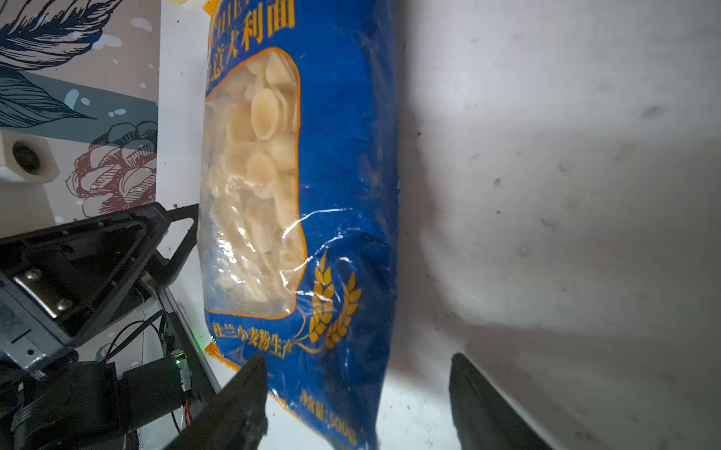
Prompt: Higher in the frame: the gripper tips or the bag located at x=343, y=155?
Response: In the frame, the bag located at x=343, y=155 appears higher than the gripper tips.

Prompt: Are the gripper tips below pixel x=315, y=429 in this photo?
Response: No.

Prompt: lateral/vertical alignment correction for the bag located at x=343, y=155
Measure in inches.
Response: Getting the TCP in line with the bag located at x=343, y=155 takes 0.3 in left and 2.6 in up.

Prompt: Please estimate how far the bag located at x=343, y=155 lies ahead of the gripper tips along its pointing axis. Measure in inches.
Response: The fingertips would draw even with the bag located at x=343, y=155 after a forward move of 1.3 in.

